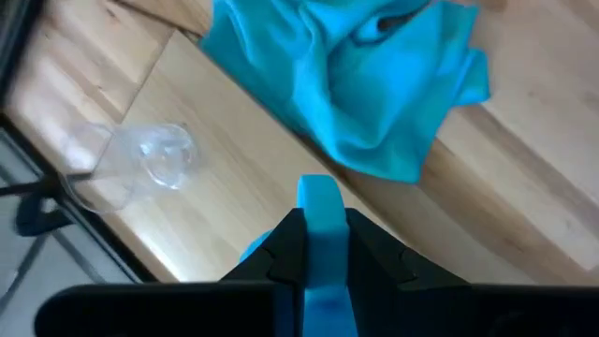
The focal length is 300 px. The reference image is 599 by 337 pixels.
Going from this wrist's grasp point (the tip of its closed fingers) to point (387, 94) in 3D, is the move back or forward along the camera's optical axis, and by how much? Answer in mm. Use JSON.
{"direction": "forward", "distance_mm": 144}

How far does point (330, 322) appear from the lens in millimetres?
93

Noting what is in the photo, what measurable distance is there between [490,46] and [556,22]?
0.047 m

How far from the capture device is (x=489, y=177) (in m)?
0.273

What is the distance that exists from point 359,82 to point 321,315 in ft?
0.687

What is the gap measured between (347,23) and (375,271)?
235mm

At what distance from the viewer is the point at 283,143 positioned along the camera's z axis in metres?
0.275

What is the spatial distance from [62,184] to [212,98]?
0.284 m

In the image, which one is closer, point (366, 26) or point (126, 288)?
point (126, 288)

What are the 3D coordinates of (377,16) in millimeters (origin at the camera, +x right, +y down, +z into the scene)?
(63, -127, 248)

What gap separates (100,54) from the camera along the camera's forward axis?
37.0 cm

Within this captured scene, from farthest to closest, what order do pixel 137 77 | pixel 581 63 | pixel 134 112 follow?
pixel 137 77
pixel 134 112
pixel 581 63

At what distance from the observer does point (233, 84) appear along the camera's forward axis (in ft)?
0.919

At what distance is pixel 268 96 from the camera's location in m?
0.296

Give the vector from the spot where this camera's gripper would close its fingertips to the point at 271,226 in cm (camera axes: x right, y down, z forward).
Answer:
(-3.9, 3.4, 18.4)

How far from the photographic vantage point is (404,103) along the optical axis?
0.251 metres

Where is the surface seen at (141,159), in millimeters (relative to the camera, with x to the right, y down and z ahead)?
(-167, -12, 316)

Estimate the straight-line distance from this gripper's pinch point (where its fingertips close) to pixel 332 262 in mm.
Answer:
23

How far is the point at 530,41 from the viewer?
24.6 cm

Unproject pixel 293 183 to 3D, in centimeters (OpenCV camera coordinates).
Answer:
(-0.7, 1.2, 27.9)

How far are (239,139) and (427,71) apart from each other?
174 millimetres

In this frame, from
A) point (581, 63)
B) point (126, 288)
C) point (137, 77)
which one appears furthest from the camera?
point (137, 77)

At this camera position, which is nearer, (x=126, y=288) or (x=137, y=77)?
(x=126, y=288)

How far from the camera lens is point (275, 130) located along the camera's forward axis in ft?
0.901

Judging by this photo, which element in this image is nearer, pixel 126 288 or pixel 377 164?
pixel 126 288

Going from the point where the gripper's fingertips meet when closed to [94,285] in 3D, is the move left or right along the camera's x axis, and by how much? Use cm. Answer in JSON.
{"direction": "left", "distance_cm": 3.5}
